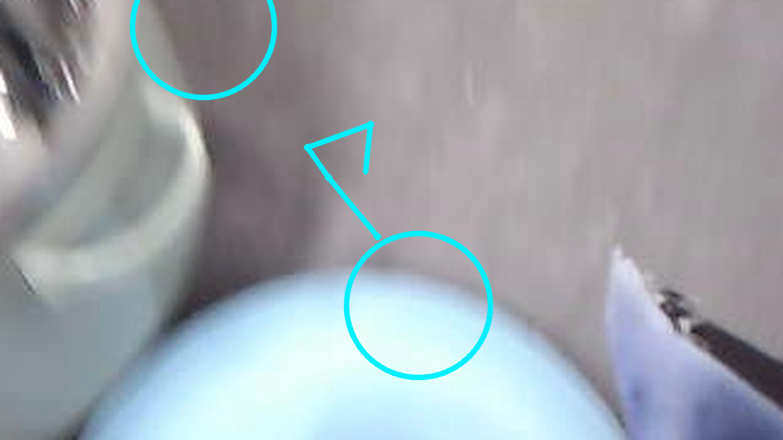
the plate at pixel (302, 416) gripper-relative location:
1.1 centimeters to the right, 18.3 centimeters down, 21.7 centimeters forward
